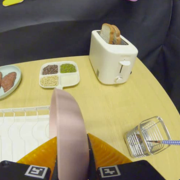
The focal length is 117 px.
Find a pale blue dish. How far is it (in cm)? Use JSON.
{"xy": [0, 82], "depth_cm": 44.5}
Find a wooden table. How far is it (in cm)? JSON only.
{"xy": [108, 109], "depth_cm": 36.1}
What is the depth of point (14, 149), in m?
0.261
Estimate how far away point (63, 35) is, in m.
0.544
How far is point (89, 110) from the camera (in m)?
0.363
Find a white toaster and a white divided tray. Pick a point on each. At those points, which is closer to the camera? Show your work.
White toaster: at (113, 56), depth ≈ 32.7 cm
White divided tray: at (59, 75), depth ≈ 47.5 cm
Compare the depths: 32.7 < 47.5
Answer: white toaster
